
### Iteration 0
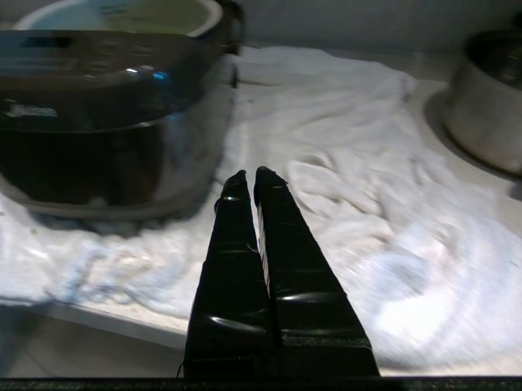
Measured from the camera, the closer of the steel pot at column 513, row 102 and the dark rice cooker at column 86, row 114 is the dark rice cooker.
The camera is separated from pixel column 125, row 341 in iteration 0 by three hundred sixty-four millimetres.
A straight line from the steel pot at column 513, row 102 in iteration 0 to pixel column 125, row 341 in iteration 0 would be five hundred twenty-seven millimetres long.

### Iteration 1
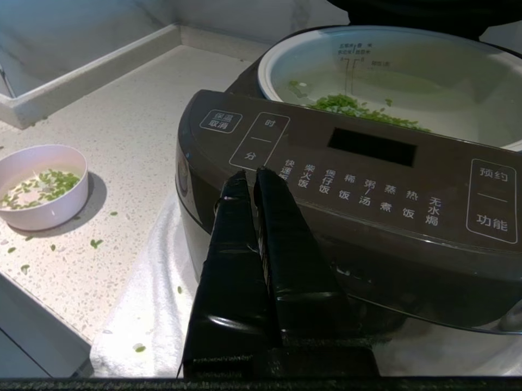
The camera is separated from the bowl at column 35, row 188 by four hundred ten millimetres.
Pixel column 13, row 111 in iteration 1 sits four hundred ninety-eight millimetres from the camera.
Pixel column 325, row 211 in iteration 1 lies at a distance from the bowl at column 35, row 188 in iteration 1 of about three hundred ninety-nine millimetres.
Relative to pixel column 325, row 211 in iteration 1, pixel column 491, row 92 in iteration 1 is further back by one hundred ninety-four millimetres.
